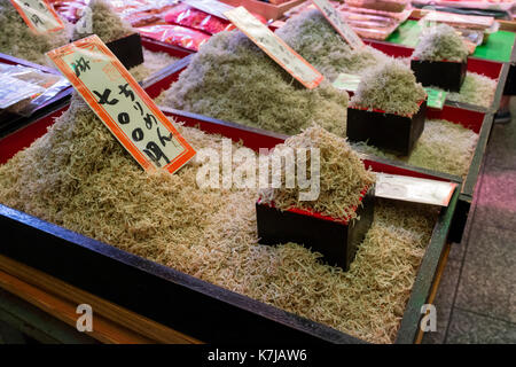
hey which is further back, the dark wooden display box at x=448, y=112 or the orange border on price tag at x=102, y=111
Format: JSON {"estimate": "dark wooden display box"}
Let me know the depth of the black display tray at x=317, y=231. (in millimeters) Format: JSON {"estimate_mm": 835}
Distance, the surface at x=117, y=304 to the black display tray at x=317, y=231? (in millimeters) Format: JSON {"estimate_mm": 280}
What distance separates the surface at x=117, y=304 from the camera? (in millimeters) Format: JSON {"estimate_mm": 875}
Quick one: depth of the surface at x=100, y=315? (in millimeters) Format: JSON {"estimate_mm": 894}
What's the range from the camera to the surface at x=109, y=93? (in millimeters) Format: JSON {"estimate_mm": 920}
Depth of the surface at x=452, y=194 from the viewer? (in millimeters) Format: JSON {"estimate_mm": 920}
